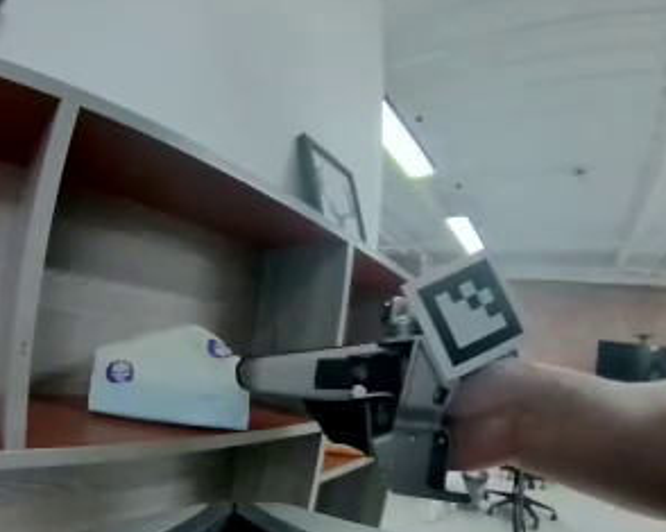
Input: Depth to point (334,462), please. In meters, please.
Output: 0.399 m
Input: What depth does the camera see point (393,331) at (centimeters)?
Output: 25.0 cm
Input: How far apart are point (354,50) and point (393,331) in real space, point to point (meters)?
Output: 0.741 m
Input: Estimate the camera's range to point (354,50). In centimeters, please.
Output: 76.6 cm
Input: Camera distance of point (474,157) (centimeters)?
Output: 305.3 cm
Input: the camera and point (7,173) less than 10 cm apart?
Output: no
